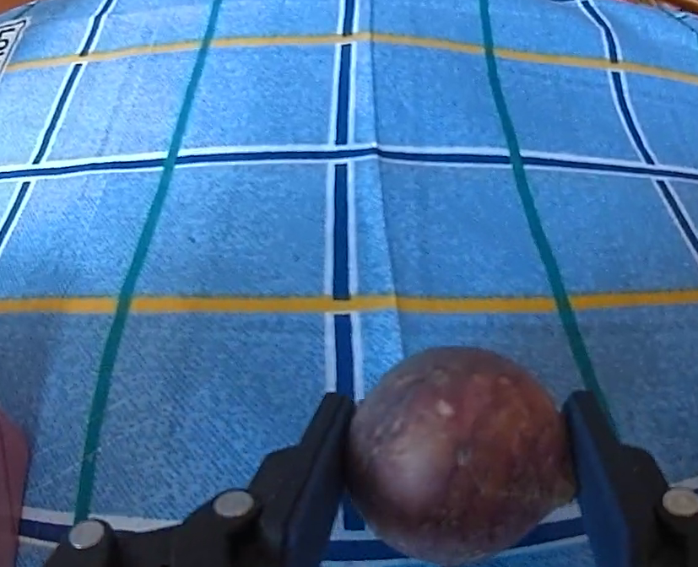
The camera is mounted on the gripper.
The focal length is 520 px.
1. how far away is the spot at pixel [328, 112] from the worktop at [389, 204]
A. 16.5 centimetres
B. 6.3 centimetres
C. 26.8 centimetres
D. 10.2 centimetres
B
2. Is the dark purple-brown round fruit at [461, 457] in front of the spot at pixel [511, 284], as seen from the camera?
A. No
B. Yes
B
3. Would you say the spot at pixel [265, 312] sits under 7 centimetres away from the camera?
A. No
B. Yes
A
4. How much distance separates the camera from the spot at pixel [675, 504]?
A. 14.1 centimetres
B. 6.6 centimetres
B
